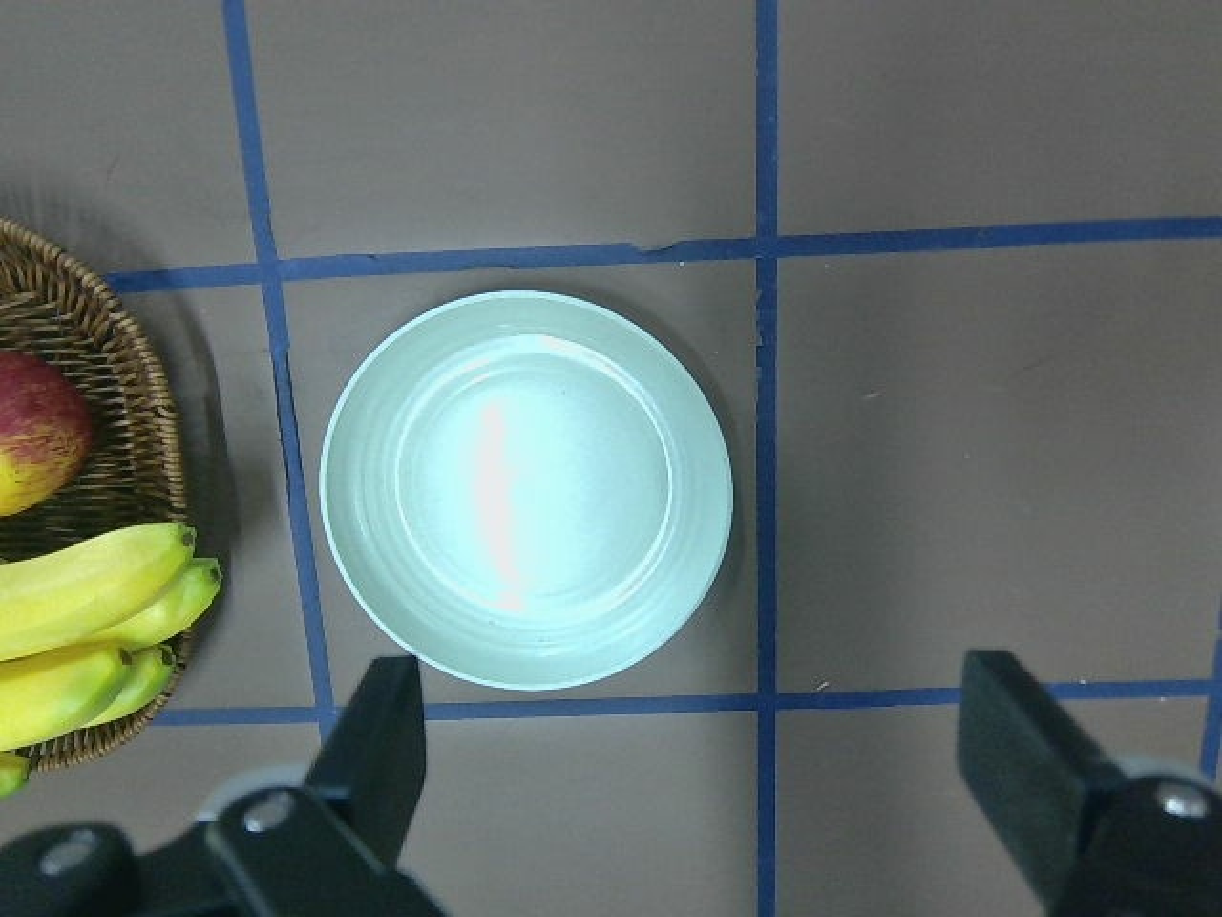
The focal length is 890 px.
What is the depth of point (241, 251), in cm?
42.7
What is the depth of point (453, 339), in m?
0.420
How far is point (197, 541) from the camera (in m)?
0.463
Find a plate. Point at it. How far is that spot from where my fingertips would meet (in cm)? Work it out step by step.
Where the fingertips would meet: pixel (690, 672), depth: about 15.9 cm
Plate: pixel (527, 491), depth: about 44.6 cm
Ahead = object depth - fingertip depth = 44.6 - 15.9 = 28.7 cm
Right of the fingertips: about -6.1 cm
Down from the fingertips: about -2.0 cm
Straight-line distance = sqrt(ahead^2 + right^2 + down^2) = sqrt(28.7^2 + (-6.1)^2 + (-2.0)^2) = 29.4 cm
